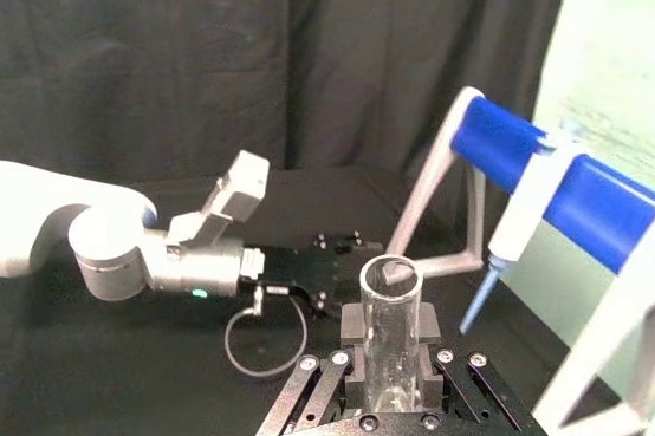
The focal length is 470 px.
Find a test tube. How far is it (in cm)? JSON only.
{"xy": [391, 305], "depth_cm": 14.9}
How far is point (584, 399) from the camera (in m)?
0.506
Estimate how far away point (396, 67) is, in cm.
87.1
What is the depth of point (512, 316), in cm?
61.4
